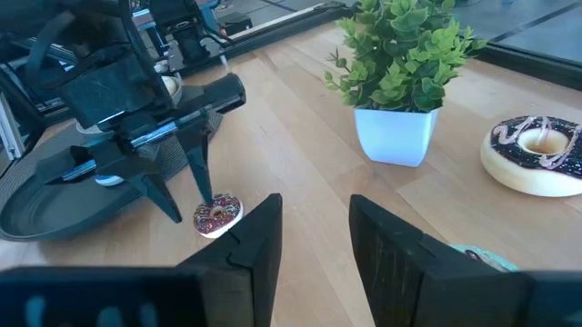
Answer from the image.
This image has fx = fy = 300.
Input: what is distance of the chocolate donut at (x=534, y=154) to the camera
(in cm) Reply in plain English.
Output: The distance from the camera to the chocolate donut at (x=534, y=154) is 22.5 cm.
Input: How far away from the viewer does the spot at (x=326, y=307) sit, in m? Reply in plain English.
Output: Seen from the camera, the spot at (x=326, y=307) lies at a depth of 0.203 m.
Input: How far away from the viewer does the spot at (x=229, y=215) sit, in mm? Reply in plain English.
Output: The depth of the spot at (x=229, y=215) is 282 mm.
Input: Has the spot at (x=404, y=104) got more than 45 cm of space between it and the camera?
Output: no
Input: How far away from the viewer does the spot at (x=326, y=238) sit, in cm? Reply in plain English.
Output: The estimated depth of the spot at (x=326, y=238) from the camera is 24.6 cm.
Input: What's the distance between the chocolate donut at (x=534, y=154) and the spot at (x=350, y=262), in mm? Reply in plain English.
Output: The segment joining the chocolate donut at (x=534, y=154) and the spot at (x=350, y=262) has a length of 163 mm.
